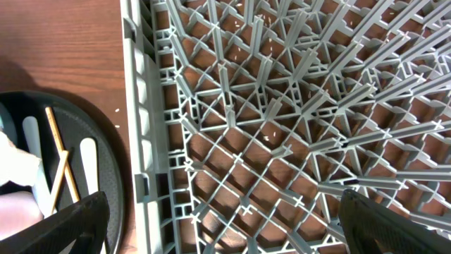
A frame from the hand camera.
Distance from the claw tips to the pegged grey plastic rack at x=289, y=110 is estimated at 10.4 inches.
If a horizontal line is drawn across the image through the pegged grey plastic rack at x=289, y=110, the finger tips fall below it.
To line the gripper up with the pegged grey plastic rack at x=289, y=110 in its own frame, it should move 3.7 inches right and 1.8 inches down.
